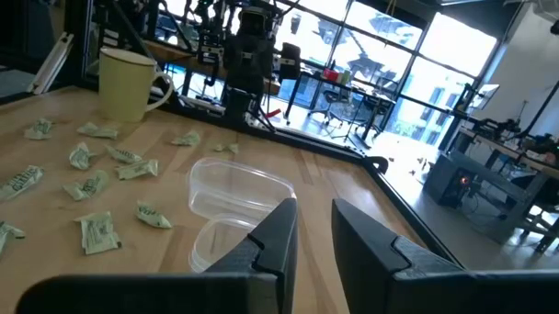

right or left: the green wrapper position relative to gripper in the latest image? left
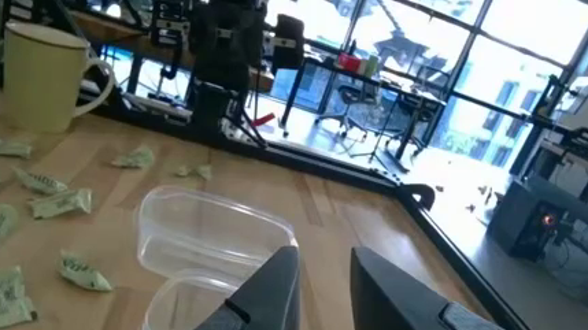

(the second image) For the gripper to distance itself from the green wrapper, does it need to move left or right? right
